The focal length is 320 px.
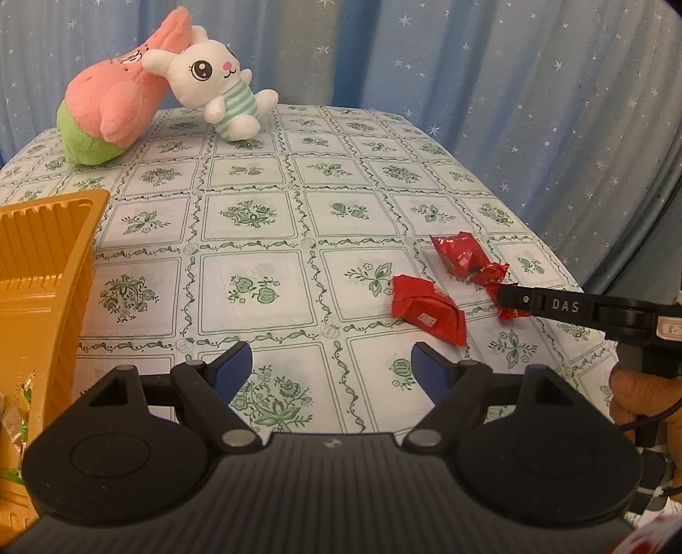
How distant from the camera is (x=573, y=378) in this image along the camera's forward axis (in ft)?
0.70

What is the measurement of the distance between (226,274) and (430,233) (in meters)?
0.20

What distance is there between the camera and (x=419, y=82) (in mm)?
605

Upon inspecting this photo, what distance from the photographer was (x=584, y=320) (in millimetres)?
145

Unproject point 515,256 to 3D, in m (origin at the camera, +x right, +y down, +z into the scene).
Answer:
(0.211, -0.015, 0.324)

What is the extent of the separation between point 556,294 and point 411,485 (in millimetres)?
181

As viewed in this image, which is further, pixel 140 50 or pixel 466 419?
pixel 140 50

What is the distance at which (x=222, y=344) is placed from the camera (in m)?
0.20

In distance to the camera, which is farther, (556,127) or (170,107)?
(556,127)

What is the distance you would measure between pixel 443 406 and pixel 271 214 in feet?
0.83

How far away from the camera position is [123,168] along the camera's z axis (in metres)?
0.32

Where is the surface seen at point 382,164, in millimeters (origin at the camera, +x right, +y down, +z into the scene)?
(69, -144, 417)

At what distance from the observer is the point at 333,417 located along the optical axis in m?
0.18

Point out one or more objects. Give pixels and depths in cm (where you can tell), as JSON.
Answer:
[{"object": "white rabbit plush", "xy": [213, 80], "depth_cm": 32.8}, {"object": "orange ribbed tray", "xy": [47, 255]}, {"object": "red packet", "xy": [426, 308], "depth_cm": 22.2}, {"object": "pink plush", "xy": [107, 106], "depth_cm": 25.2}]

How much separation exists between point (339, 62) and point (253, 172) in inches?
16.28

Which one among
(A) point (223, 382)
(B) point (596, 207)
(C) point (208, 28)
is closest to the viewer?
(A) point (223, 382)

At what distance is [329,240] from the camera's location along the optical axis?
283 millimetres

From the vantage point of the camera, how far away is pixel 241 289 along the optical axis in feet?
0.76
